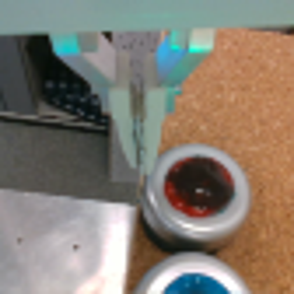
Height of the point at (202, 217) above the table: 3.7 cm
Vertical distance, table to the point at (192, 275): 4.1 cm
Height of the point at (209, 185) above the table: 4.1 cm
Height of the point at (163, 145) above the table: 0.0 cm
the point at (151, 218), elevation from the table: 2.4 cm
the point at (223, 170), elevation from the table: 4.0 cm
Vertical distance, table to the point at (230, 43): 0.0 cm
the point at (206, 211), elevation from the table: 3.8 cm
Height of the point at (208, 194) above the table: 4.0 cm
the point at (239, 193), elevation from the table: 3.6 cm
